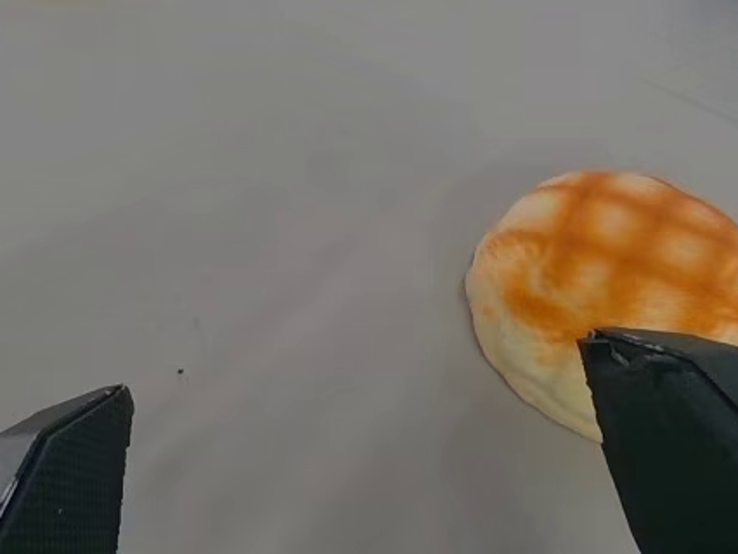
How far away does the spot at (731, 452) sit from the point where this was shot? 7.0 cm
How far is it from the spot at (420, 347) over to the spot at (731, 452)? 14.0 cm
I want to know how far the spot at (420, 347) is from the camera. 20.8 cm
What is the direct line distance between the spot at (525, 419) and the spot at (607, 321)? 3.7 cm
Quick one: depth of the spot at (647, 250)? 19.1 cm
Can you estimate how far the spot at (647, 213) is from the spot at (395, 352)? 7.9 cm
